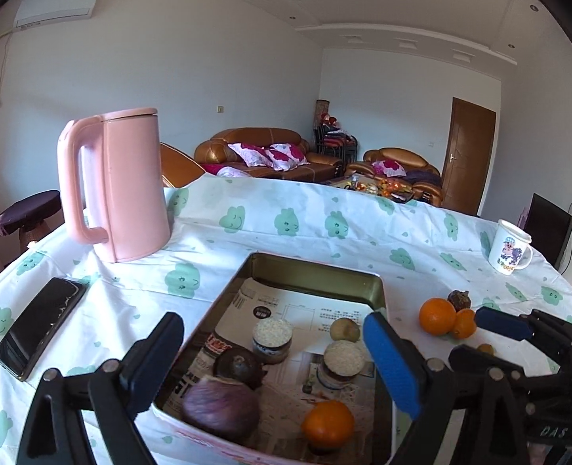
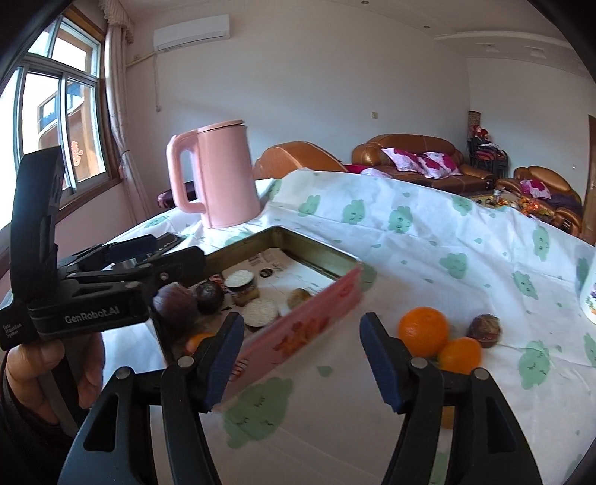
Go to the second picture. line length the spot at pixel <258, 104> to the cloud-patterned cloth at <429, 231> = 236.3 cm.
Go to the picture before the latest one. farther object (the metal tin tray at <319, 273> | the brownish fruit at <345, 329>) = The metal tin tray.
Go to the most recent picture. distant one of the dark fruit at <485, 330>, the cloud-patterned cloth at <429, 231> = The cloud-patterned cloth.
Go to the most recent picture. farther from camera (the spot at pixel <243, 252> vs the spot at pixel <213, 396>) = The spot at pixel <243, 252>.
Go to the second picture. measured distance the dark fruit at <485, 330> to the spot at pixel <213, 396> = 22.0 cm.
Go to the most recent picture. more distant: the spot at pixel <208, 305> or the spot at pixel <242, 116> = The spot at pixel <242, 116>.
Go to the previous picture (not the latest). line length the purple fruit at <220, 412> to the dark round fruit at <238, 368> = 5.3 cm.
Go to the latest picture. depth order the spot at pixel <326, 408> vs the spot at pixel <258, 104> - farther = The spot at pixel <258, 104>.
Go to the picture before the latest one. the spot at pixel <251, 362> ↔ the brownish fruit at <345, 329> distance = 9.0 cm.
